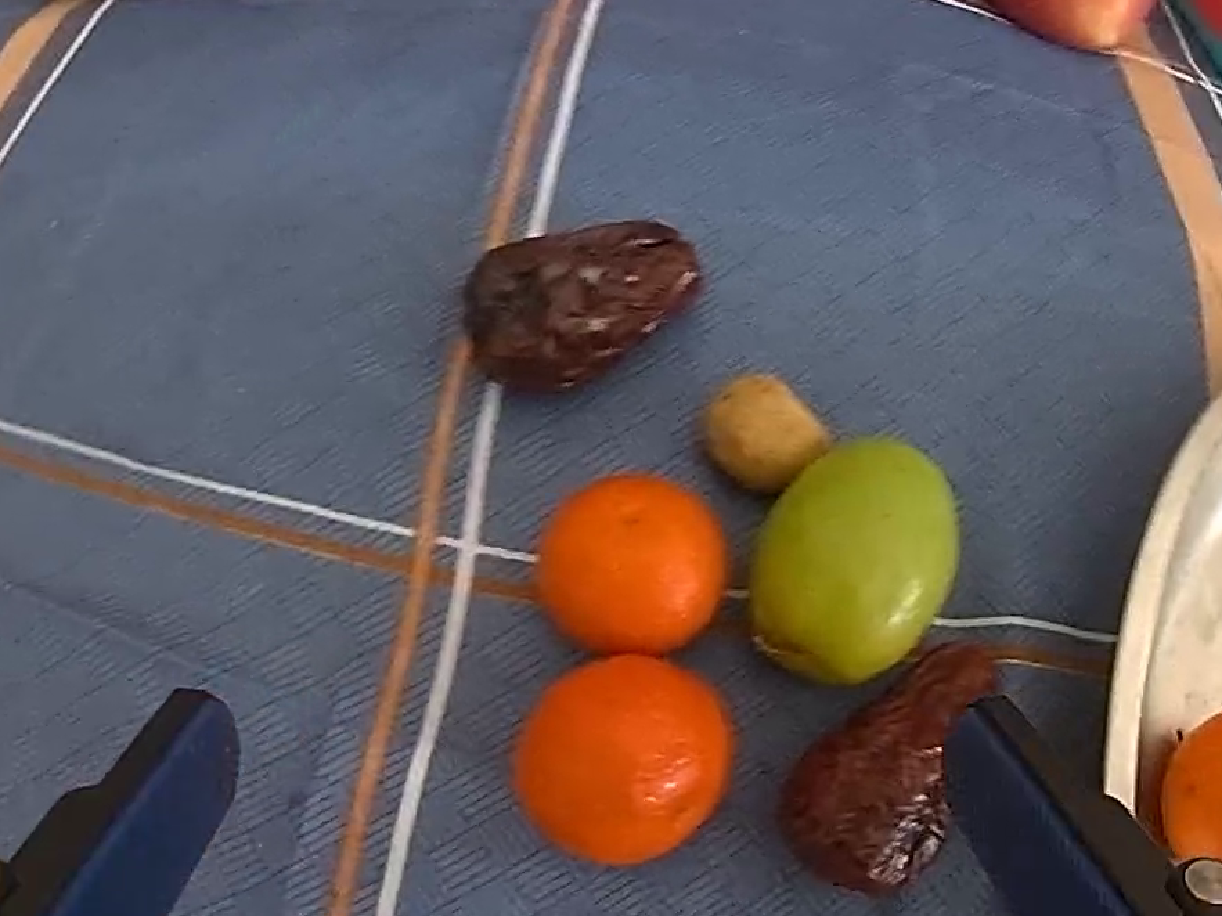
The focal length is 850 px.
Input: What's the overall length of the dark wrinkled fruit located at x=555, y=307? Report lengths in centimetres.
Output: Maybe 5.4 cm.
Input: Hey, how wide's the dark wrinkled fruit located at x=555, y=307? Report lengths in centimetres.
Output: 3.3 cm
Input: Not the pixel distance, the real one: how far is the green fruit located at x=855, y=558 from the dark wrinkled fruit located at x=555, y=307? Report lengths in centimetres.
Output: Approximately 7.7 cm.
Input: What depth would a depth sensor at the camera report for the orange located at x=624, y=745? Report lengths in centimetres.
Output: Estimated at 13.6 cm.
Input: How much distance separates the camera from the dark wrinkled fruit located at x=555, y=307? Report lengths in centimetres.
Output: 17.2 cm, roughly.
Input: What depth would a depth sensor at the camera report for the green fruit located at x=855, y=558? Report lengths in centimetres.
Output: Depth: 14.8 cm.
